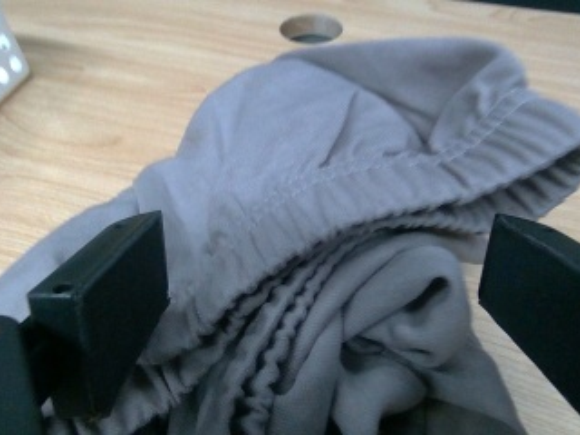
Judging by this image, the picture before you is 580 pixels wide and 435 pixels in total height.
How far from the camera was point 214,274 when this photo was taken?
8.8cm

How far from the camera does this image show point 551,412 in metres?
0.138

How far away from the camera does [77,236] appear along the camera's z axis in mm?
119

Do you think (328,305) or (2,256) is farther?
(2,256)

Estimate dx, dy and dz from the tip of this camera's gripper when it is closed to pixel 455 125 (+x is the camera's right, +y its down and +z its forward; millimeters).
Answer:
(41, -33, 3)

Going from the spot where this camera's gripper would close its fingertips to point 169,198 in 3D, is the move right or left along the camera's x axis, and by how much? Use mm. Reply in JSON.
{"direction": "left", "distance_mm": 51}

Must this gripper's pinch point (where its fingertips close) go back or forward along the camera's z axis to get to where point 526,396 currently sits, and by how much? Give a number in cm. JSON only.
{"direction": "forward", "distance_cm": 2.9}

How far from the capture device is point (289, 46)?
0.967ft

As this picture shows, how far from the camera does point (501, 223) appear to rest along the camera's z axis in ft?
0.277

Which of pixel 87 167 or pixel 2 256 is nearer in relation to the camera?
pixel 2 256

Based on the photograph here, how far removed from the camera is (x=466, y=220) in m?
0.097

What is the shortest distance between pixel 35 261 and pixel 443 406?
0.373 feet

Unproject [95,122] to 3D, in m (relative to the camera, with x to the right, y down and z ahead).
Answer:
(-0.121, -0.059, 0.242)

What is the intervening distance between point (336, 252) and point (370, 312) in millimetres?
15

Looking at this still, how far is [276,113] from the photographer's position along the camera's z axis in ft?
0.433

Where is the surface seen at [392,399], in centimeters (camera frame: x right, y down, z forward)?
(2.2, 3.9, 8.5)

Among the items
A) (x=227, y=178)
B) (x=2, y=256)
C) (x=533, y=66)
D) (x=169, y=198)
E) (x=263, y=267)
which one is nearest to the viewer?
(x=263, y=267)

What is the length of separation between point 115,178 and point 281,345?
0.166 metres

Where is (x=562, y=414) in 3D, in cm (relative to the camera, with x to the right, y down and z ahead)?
(9.5, 6.8, 13.7)

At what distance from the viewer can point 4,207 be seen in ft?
0.652

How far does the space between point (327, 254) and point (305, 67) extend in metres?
0.098

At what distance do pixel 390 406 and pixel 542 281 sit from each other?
40 millimetres

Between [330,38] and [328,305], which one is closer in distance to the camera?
[328,305]

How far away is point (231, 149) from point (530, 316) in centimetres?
9.5

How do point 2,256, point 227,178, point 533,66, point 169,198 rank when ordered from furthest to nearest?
point 533,66, point 2,256, point 169,198, point 227,178

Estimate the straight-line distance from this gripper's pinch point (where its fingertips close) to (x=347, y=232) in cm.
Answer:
2.6

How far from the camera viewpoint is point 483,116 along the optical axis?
104 millimetres
